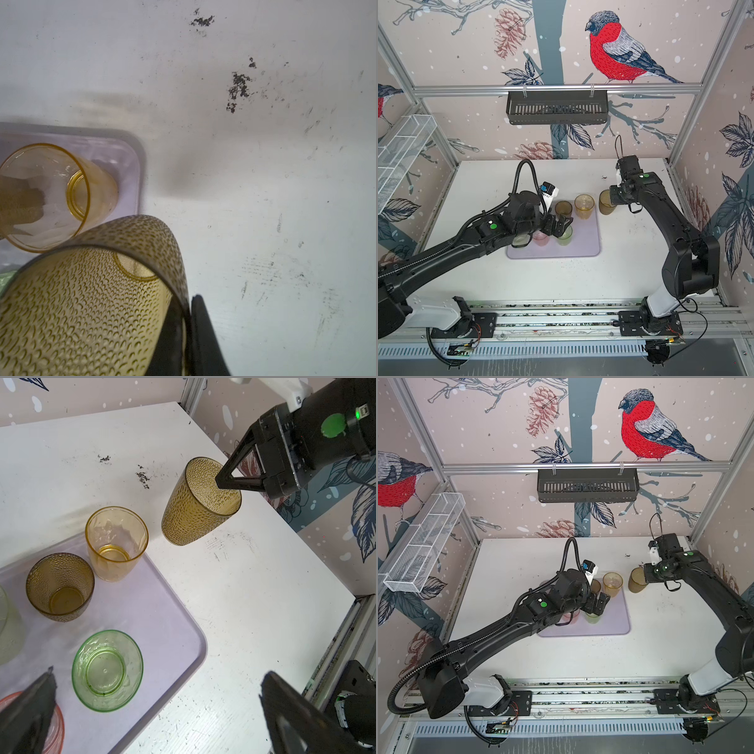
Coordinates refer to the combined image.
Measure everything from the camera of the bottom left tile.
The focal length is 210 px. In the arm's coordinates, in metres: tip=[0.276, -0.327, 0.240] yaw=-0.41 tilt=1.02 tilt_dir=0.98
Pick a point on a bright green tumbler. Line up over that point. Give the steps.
Bright green tumbler: pixel (108, 669)
Spot straight below the gripper: (109, 690)
Gap right in the image ≈ -0.004 m
Gap up in the image ≈ 0.023 m
Image right, in the arm's axes = (cos(yaw), sin(yaw)) = (cos(-0.41), sin(-0.41)) = (0.917, -0.399)
Image up, in the arm's axes = (-sin(yaw), cos(yaw)) = (0.399, 0.917)
Move = gap right × image right + gap up × image up = -0.004 × (0.917, -0.399) + 0.023 × (0.399, 0.917) = (0.006, 0.023) m
Target = tip + move = (0.276, -0.327) + (0.006, 0.023) = (0.282, -0.304) m
Distance to move = √(0.006² + 0.023²) = 0.024 m
Lined up before moving (within 0.02 m)? 0.024 ≥ 0.02, so no
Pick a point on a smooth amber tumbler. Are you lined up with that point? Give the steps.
Smooth amber tumbler: pixel (115, 544)
Spot straight below the gripper: (109, 690)
Gap right in the image ≈ -0.010 m, ignoring height (the point only appears right of the landing spot because of the viewpoint)
Gap up in the image ≈ 0.206 m
Image right, in the arm's axes = (cos(yaw), sin(yaw)) = (cos(-0.41), sin(-0.41)) = (0.917, -0.399)
Image up, in the arm's axes = (-sin(yaw), cos(yaw)) = (0.399, 0.917)
Move = gap right × image right + gap up × image up = -0.010 × (0.917, -0.399) + 0.206 × (0.399, 0.917) = (0.073, 0.193) m
Target = tip + move = (0.276, -0.327) + (0.073, 0.193) = (0.349, -0.134) m
Distance to move = √(0.073² + 0.193²) = 0.206 m
Lined up (within 0.02 m)? 0.206 ≥ 0.02, so no
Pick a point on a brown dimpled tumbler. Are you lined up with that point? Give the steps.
Brown dimpled tumbler: pixel (59, 586)
Spot straight below the gripper: (109, 690)
Gap right in the image ≈ -0.085 m
Gap up in the image ≈ 0.125 m
Image right, in the arm's axes = (cos(yaw), sin(yaw)) = (cos(-0.41), sin(-0.41)) = (0.917, -0.399)
Image up, in the arm's axes = (-sin(yaw), cos(yaw)) = (0.399, 0.917)
Move = gap right × image right + gap up × image up = -0.085 × (0.917, -0.399) + 0.125 × (0.399, 0.917) = (-0.028, 0.149) m
Target = tip + move = (0.276, -0.327) + (-0.028, 0.149) = (0.248, -0.178) m
Distance to move = √((-0.028)² + 0.149²) = 0.152 m
Lined up (within 0.02 m)? 0.152 ≥ 0.02, so no
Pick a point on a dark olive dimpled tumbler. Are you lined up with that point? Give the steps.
Dark olive dimpled tumbler: pixel (197, 508)
Spot straight below the gripper: (109, 690)
Gap right in the image ≈ 0.065 m
Gap up in the image ≈ 0.164 m
Image right, in the arm's axes = (cos(yaw), sin(yaw)) = (cos(-0.41), sin(-0.41)) = (0.917, -0.399)
Image up, in the arm's axes = (-sin(yaw), cos(yaw)) = (0.399, 0.917)
Move = gap right × image right + gap up × image up = 0.065 × (0.917, -0.399) + 0.164 × (0.399, 0.917) = (0.125, 0.124) m
Target = tip + move = (0.276, -0.327) + (0.125, 0.124) = (0.401, -0.203) m
Distance to move = √(0.125² + 0.124²) = 0.176 m
Lined up (within 0.02 m)? 0.176 ≥ 0.02, so no
